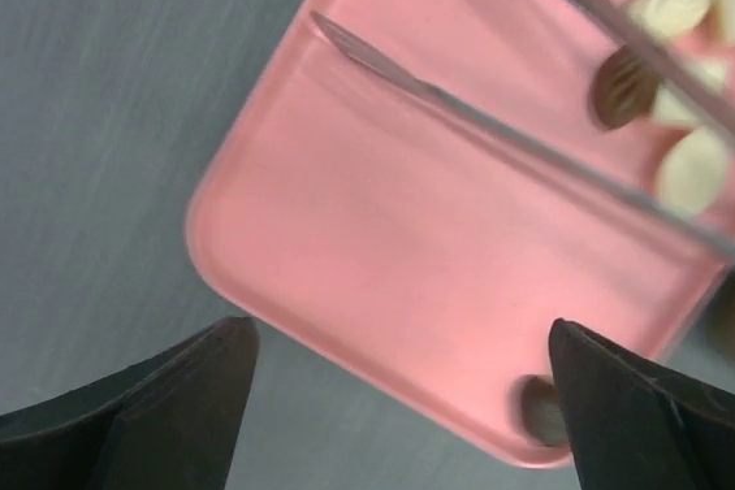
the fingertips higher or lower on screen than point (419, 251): lower
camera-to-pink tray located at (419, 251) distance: 24.3 centimeters
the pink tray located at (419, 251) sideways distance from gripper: 0.7 centimeters to the right
